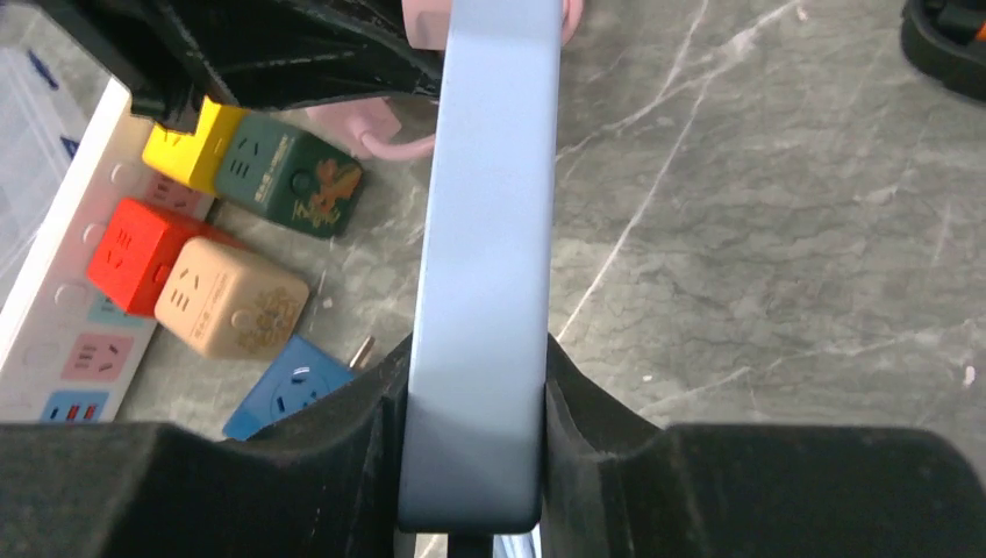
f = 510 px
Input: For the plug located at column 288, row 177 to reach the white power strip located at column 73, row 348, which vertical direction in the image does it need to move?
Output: Down
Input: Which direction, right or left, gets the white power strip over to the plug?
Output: Right
